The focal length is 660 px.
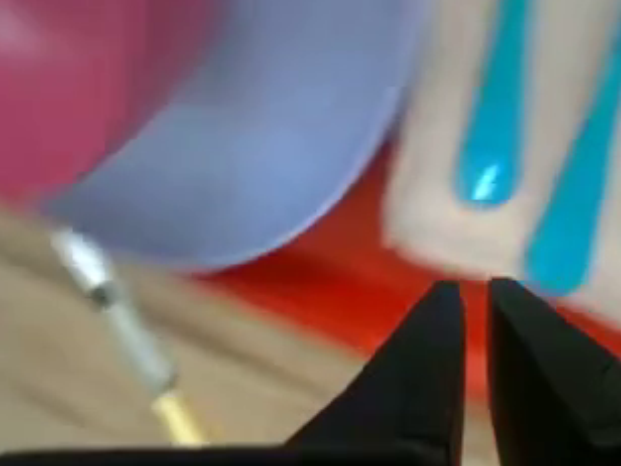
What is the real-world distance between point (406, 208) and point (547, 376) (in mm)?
152

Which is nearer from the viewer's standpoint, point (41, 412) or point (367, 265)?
point (367, 265)

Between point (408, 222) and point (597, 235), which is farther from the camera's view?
point (408, 222)

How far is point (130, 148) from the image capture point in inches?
11.31

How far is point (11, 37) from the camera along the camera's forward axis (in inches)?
9.57

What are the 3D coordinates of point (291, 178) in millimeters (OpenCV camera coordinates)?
(-6, -19, 234)

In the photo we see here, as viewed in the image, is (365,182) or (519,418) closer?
(519,418)

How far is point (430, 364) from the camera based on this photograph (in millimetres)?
73

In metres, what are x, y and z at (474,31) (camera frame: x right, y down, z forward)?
(0.049, -0.060, 0.187)

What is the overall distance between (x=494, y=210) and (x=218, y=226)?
10.7 centimetres

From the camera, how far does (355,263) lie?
0.263m

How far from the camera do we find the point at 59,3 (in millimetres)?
243

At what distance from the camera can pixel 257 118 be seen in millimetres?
246

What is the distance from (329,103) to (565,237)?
3.49 inches

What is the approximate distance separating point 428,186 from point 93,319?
23.3 cm

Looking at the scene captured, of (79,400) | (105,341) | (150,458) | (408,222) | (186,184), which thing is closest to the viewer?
(150,458)

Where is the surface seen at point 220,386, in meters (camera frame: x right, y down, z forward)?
(-0.043, 0.077, 0.344)

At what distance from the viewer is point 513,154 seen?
0.197 metres

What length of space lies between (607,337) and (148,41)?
168 millimetres

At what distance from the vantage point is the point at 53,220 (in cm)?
29.4

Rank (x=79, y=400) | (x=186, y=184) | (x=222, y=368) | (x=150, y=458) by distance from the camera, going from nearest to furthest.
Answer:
(x=150, y=458) → (x=186, y=184) → (x=222, y=368) → (x=79, y=400)

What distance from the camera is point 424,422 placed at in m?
0.061

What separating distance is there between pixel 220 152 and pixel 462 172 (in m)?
0.100
